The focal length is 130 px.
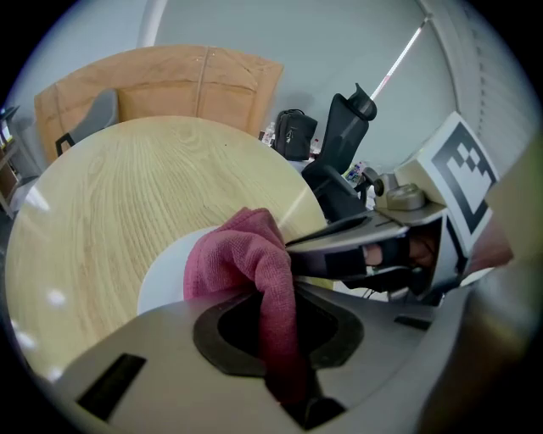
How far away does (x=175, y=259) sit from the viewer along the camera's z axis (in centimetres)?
9.8

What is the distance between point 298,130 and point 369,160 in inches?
42.34

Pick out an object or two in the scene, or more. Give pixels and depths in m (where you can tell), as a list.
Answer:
- pink cloth (242,254): 0.087 m
- round table (118,178)

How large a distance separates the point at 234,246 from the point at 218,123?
392 mm

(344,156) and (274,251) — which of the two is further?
(344,156)

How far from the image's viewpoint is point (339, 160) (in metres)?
0.84

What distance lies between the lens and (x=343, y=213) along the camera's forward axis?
0.68 meters

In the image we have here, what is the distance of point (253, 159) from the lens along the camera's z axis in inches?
9.88

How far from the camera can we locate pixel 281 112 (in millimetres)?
819

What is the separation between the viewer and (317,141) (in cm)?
103.5

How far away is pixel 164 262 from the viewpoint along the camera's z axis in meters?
0.09

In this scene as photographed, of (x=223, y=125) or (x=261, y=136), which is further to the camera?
(x=261, y=136)

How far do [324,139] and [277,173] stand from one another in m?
0.68

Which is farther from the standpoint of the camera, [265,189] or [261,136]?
[261,136]

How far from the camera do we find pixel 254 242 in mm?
90

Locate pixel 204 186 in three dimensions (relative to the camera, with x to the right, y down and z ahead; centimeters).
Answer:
(-9.5, -4.4, 16.3)

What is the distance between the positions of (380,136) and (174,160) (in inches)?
72.15

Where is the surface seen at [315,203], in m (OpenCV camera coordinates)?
(0.084, -0.029, 0.245)
